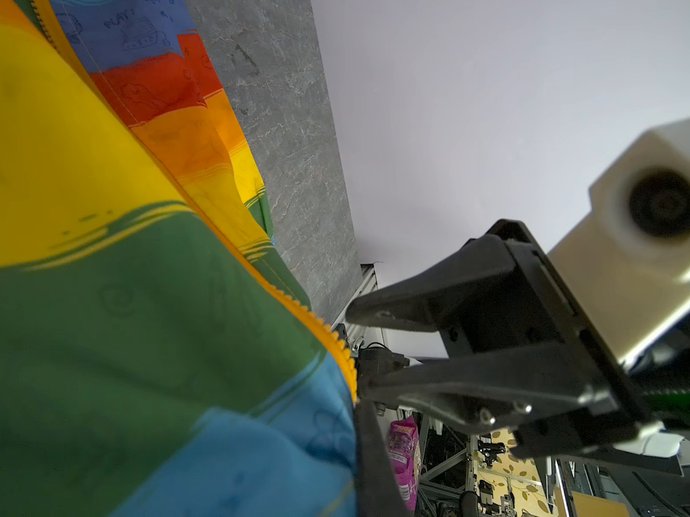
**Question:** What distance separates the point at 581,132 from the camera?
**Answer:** 50.7 cm

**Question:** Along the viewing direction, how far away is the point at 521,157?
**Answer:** 55.2 cm

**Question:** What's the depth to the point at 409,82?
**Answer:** 56.1 cm

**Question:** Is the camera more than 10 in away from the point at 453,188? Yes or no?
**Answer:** Yes

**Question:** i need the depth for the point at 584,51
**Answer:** 46.5 cm

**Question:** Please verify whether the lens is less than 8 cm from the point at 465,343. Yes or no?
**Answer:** No

